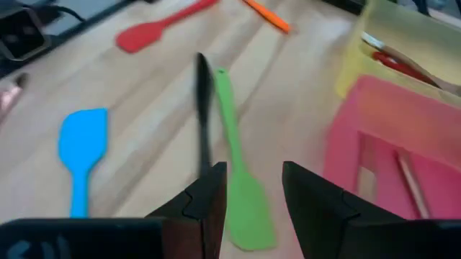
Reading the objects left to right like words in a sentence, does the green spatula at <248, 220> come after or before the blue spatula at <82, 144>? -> after
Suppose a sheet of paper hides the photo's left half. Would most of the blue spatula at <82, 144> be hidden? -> yes
